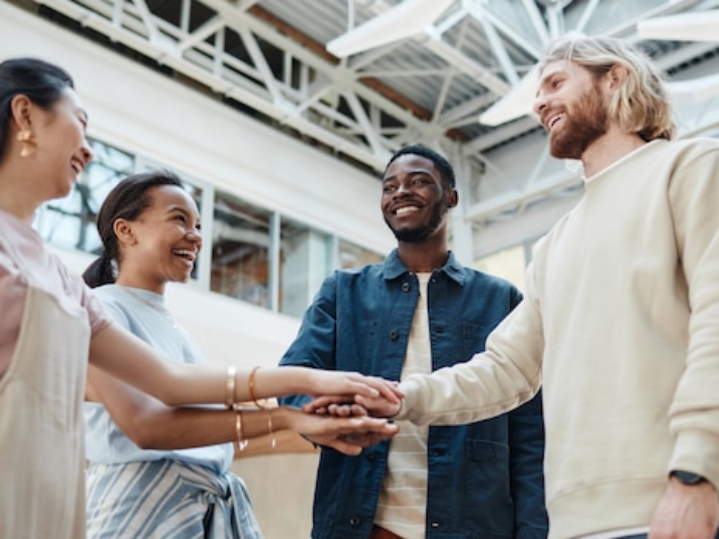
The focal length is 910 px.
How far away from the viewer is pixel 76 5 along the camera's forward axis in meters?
8.13

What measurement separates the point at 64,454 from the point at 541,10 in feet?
32.7

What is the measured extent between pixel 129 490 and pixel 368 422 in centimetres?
51

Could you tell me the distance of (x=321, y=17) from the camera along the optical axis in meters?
9.66

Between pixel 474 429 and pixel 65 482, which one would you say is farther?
pixel 474 429

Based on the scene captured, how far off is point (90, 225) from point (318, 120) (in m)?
3.83

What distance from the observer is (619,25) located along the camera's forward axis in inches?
372

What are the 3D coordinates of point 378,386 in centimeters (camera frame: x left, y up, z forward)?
(-4, -26, 198)

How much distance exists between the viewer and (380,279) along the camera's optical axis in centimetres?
249

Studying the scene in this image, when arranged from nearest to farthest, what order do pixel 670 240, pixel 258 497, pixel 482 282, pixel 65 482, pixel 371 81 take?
pixel 65 482 < pixel 670 240 < pixel 482 282 < pixel 258 497 < pixel 371 81

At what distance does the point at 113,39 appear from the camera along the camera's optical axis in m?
8.40

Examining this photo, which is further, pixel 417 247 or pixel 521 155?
pixel 521 155

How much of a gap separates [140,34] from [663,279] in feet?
27.5

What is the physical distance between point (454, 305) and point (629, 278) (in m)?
0.83

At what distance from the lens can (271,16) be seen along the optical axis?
972cm

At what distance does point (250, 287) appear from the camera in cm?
939

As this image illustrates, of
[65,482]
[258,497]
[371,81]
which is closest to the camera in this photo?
[65,482]

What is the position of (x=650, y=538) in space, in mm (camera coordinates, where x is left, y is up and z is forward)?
(-441, -408, 1371)

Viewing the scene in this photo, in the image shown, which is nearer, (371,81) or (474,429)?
(474,429)

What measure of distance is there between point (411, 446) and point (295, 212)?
7.97m

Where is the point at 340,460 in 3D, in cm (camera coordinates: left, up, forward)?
(5, -47, 222)

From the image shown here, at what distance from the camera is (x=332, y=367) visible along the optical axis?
2.36 m

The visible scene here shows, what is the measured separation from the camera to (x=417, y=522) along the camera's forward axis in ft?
6.90
